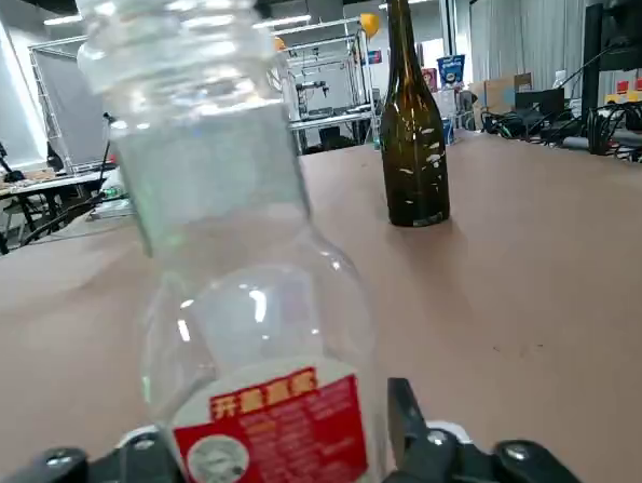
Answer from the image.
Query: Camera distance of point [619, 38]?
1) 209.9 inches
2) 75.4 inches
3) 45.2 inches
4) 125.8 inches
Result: 3
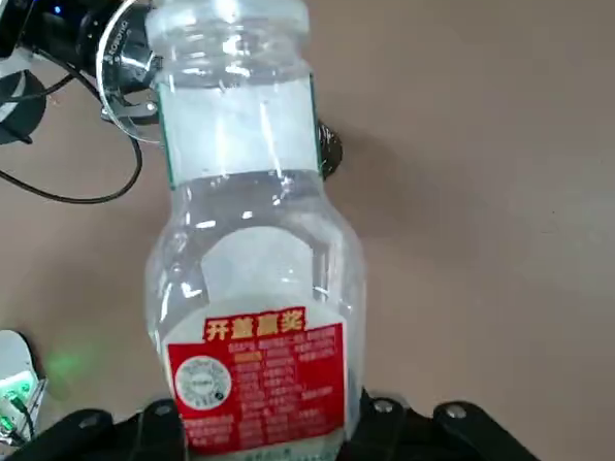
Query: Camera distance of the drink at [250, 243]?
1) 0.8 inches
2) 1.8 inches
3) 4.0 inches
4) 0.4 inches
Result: 3
